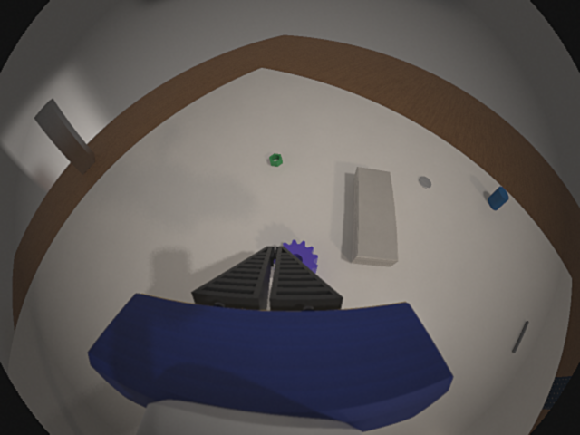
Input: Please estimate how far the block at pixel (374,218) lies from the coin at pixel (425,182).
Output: 12 cm.
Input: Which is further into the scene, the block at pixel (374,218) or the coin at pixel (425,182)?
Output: The coin.
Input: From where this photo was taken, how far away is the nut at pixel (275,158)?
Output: 26 cm.
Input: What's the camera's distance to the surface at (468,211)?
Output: 20 cm.
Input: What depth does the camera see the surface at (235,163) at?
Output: 27 cm.
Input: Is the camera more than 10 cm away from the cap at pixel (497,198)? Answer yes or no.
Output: Yes.
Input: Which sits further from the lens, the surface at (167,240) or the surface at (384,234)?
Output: The surface at (167,240).
